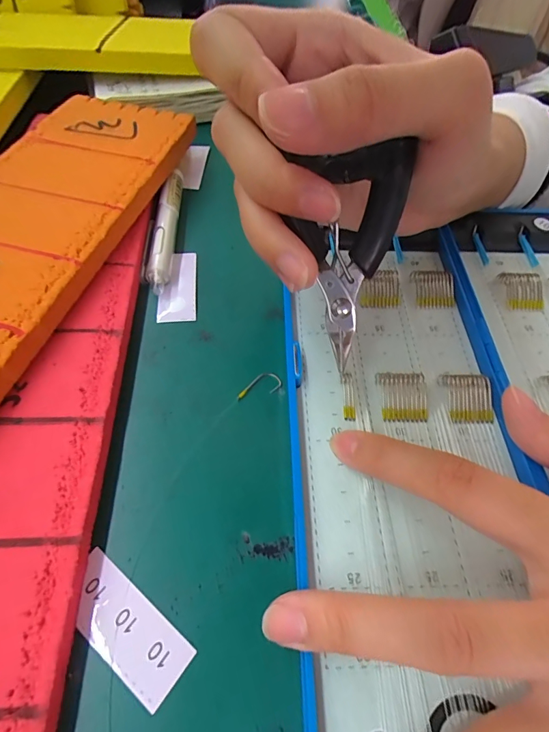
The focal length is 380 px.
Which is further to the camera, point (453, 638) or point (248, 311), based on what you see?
point (248, 311)

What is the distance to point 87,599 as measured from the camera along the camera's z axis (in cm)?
12.0

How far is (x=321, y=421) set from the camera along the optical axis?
0.504ft

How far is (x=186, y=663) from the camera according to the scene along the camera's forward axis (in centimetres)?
11.3

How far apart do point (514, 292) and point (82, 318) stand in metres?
0.204

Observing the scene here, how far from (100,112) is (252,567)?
26.1 cm

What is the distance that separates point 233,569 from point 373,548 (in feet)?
0.156

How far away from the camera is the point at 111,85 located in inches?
10.25

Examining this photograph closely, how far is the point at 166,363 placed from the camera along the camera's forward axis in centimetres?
17.0

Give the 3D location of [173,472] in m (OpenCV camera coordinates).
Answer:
(-0.038, 0.040, 0.144)

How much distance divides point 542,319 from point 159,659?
211 mm

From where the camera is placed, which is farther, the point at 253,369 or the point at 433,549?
the point at 253,369

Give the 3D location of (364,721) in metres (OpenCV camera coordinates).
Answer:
(0.025, 0.099, 0.107)

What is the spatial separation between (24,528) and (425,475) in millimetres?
126

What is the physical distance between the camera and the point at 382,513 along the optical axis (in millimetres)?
135

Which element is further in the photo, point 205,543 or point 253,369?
point 253,369

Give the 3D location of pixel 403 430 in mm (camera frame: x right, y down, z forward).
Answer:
(51, 26, 153)

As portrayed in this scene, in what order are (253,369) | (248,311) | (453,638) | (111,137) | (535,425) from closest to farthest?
(453,638), (535,425), (253,369), (248,311), (111,137)

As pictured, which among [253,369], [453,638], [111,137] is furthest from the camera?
[111,137]

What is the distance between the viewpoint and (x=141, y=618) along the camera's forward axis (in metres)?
0.118

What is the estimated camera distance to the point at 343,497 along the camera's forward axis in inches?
5.44

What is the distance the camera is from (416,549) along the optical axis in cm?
13.0
